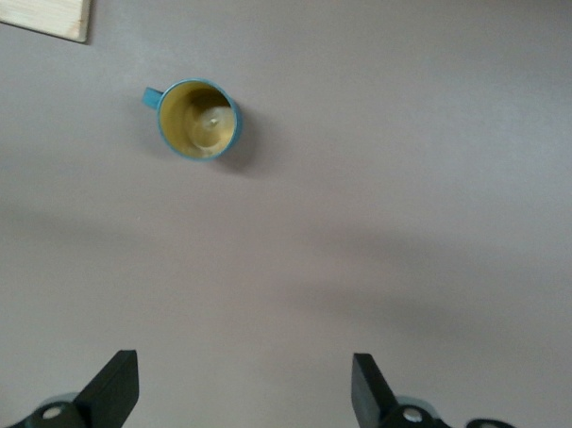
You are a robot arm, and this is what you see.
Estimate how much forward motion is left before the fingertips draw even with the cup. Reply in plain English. About 31.9 centimeters along the axis.
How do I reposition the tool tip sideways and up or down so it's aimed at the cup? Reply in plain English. Approximately 7.8 centimeters to the left and 15.8 centimeters up.
